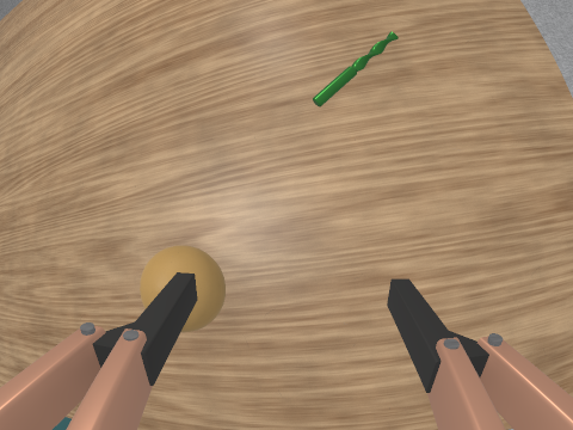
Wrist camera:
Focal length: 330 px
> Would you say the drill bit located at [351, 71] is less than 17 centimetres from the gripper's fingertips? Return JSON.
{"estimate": false}
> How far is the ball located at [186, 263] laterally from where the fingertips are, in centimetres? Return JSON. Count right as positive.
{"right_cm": -7.4}
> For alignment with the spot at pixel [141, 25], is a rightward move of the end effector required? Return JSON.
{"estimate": false}
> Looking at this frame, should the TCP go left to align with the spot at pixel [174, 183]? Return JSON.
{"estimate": true}
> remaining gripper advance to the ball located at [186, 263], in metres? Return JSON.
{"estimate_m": 0.086}
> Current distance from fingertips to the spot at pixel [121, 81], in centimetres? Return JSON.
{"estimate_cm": 36.6}
